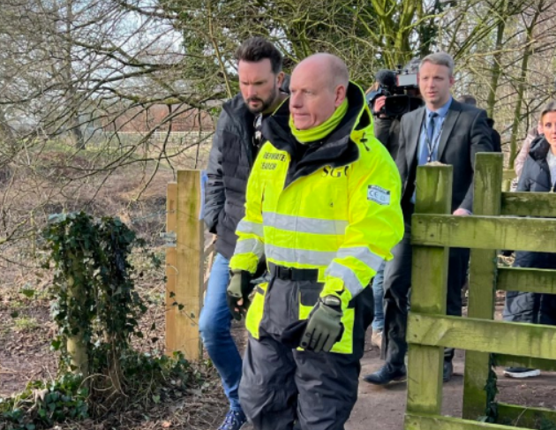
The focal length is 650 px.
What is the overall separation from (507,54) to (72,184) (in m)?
6.08

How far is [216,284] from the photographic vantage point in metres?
3.55

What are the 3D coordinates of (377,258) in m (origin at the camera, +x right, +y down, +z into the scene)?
(0.37, 0.16, 2.44)

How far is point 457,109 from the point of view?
4.16 meters

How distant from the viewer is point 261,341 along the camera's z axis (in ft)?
9.02

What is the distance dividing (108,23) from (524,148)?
5919 millimetres

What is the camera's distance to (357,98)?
266 centimetres

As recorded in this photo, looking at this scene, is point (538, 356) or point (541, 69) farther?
point (541, 69)

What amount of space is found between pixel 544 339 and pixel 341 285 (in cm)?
84

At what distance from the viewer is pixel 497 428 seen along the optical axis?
260cm

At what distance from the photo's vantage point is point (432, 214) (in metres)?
2.68

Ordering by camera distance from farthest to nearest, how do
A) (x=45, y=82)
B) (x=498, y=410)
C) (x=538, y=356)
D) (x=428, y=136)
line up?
(x=45, y=82), (x=428, y=136), (x=498, y=410), (x=538, y=356)

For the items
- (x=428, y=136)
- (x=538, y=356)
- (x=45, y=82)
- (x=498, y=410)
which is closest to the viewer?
(x=538, y=356)

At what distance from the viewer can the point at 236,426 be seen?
3.62 meters

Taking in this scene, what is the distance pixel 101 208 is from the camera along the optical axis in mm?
10708

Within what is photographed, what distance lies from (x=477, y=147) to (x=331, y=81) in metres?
1.80

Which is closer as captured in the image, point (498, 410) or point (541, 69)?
point (498, 410)

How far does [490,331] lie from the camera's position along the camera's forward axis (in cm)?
257

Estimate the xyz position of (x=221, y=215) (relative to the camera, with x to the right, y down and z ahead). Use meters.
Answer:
(-0.32, 0.00, 3.65)

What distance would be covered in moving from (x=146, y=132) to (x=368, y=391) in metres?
6.32

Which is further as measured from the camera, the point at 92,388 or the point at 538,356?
the point at 92,388

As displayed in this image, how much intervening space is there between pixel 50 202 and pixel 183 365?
4.38 metres

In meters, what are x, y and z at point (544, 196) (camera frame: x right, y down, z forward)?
(1.44, -0.10, 3.50)
